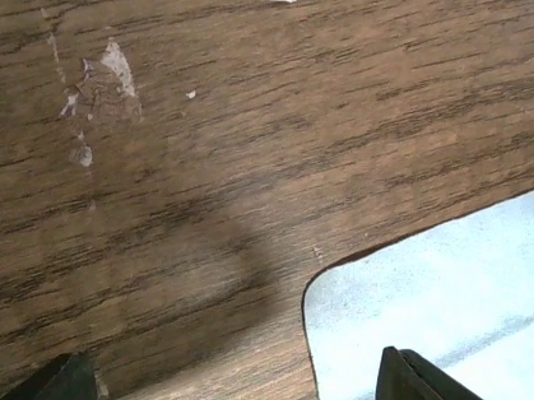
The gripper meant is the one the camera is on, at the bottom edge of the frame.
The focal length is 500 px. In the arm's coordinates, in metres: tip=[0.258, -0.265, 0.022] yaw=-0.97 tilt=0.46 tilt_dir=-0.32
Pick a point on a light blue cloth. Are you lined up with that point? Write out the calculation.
Light blue cloth: pixel (449, 293)
Spot straight below the gripper: (212, 348)
Offset right in the picture: about 0.066 m
Offset up in the picture: about 0.003 m
Picture right, in the arm's axes = (cos(yaw), sin(yaw)) = (cos(-0.97), sin(-0.97)) = (0.565, -0.825)
Picture up, in the arm's axes = (-sin(yaw), cos(yaw)) = (0.825, 0.565)
Move = offset right * picture right + offset up * picture up = 0.066 * (0.565, -0.825) + 0.003 * (0.825, 0.565) = (0.040, -0.053) m
Target = tip + move = (0.258, -0.265) + (0.040, -0.053) = (0.298, -0.318) m
Length of the move = sqrt(0.040^2 + (-0.053)^2) = 0.066 m
Lined up (within 0.02 m)? 0.066 >= 0.02, so no
